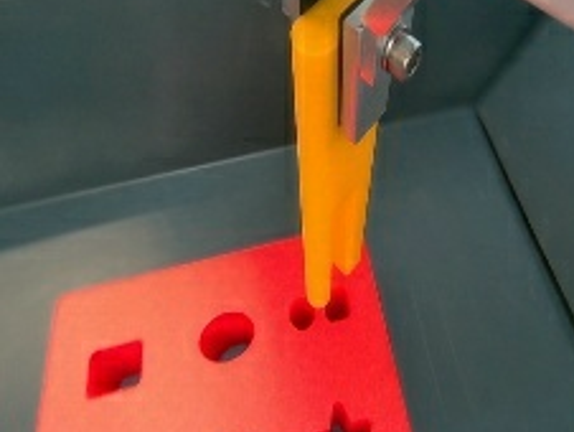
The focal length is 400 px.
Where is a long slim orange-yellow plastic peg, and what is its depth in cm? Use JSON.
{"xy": [336, 171], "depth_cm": 16.6}
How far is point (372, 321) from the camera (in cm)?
27.7
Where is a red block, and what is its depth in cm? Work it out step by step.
Location: (148, 395)
Edge pixels: (46, 371), (394, 371)
Apparent size = 394 - 46 = 348 px
Physical size ≈ 23.1 cm
Distance from the camera = focal length × physical size / apparent size = 400 × 23.1 / 348 = 26.6 cm
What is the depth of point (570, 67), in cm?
35.7
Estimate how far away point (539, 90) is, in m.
0.375
